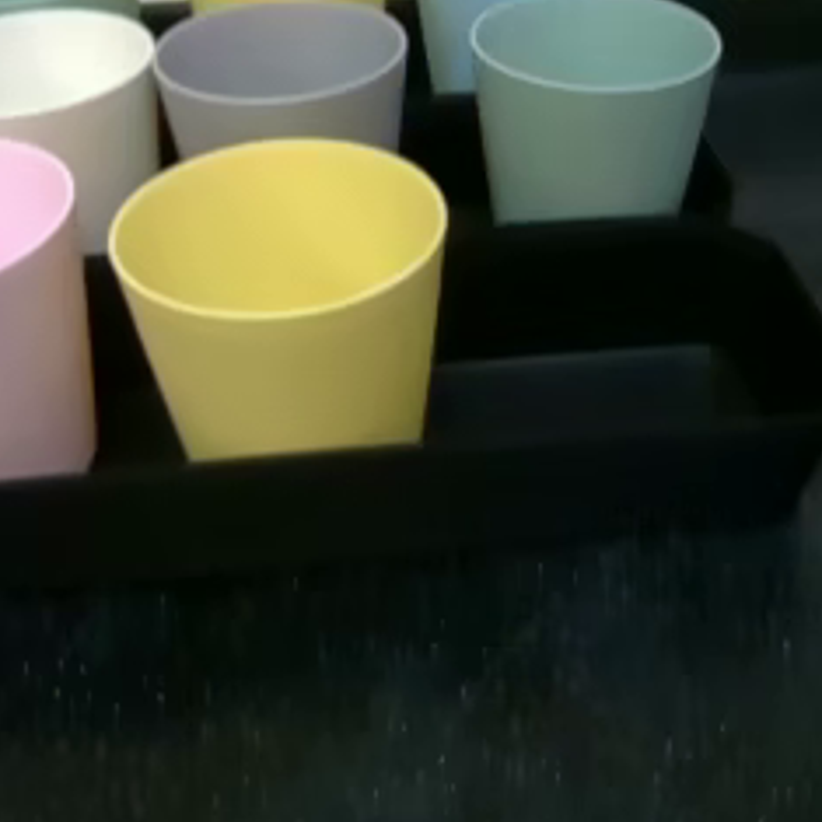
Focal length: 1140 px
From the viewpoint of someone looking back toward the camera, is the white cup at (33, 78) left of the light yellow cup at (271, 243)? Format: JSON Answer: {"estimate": "no"}
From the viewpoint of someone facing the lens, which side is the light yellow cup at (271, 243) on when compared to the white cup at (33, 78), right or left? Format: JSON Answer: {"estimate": "left"}
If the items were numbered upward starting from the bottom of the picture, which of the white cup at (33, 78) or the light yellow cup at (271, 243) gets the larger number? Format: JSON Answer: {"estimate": "the white cup"}
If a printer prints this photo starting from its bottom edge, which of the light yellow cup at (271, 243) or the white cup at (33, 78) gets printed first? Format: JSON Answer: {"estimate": "the light yellow cup"}
